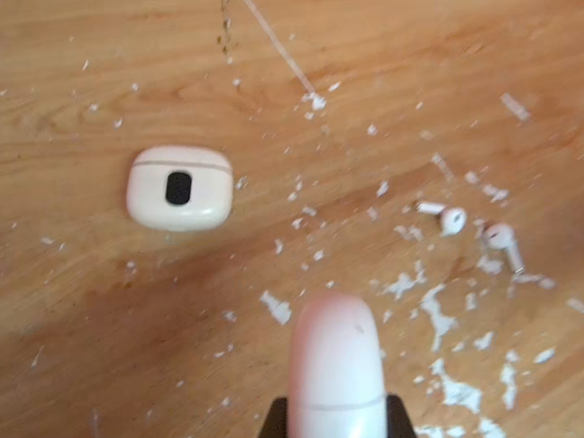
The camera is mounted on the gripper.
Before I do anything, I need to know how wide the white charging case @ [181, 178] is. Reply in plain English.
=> Approximately 5.4 centimeters.
